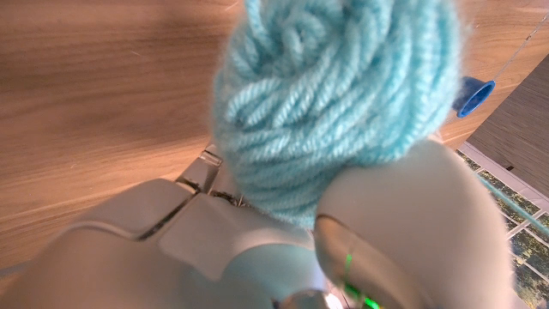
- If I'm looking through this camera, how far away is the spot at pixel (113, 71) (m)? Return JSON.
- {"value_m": 0.167}
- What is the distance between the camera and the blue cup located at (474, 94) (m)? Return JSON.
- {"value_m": 0.412}
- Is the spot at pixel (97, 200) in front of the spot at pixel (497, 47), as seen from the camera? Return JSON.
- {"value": true}
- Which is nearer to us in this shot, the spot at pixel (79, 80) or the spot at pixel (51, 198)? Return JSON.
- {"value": "spot at pixel (79, 80)"}
